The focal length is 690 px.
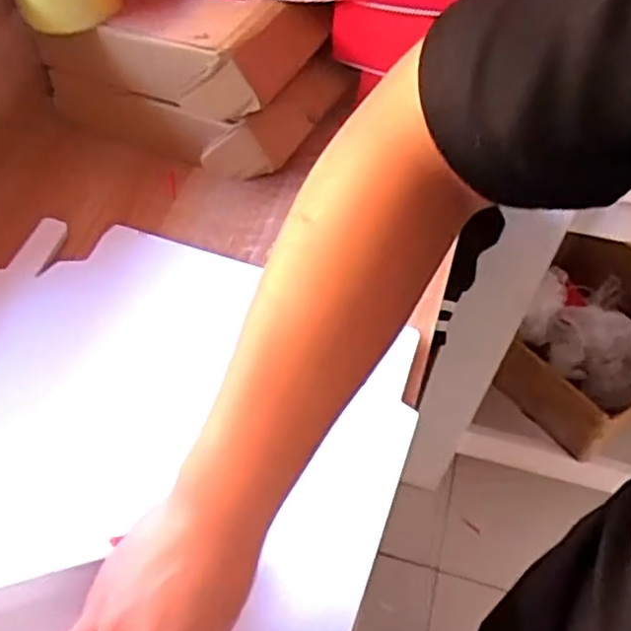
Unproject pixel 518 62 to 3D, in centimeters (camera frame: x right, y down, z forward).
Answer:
(6.9, -8.6, 24.9)

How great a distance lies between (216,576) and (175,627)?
0.098 ft

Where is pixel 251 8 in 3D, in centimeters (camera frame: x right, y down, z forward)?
(-5.3, -25.3, 58.1)

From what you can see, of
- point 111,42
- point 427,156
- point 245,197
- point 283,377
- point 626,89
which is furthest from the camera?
point 245,197

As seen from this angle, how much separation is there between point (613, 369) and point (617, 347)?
1.39 inches

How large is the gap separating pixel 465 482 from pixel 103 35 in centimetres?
108.0

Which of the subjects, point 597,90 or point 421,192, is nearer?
point 597,90

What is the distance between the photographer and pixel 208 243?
0.605 m

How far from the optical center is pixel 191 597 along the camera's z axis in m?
0.325

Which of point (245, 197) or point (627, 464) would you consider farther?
point (627, 464)

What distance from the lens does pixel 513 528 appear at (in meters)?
1.313

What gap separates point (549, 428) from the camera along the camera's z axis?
3.664 ft

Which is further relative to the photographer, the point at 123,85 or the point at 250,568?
the point at 123,85

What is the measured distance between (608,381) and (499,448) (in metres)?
0.200

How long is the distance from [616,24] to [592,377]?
1000mm

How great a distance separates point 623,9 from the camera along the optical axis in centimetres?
22.7

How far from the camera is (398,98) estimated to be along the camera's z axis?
0.971 feet

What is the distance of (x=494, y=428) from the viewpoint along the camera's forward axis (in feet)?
3.770

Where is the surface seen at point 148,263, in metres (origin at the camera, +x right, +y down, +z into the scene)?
(-0.140, -0.043, 0.572)

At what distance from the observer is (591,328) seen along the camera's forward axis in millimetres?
1159

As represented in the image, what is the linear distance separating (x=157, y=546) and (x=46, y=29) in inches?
16.82

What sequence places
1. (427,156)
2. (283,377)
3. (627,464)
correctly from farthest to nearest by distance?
1. (627,464)
2. (283,377)
3. (427,156)

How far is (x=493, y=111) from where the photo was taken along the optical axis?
0.261m
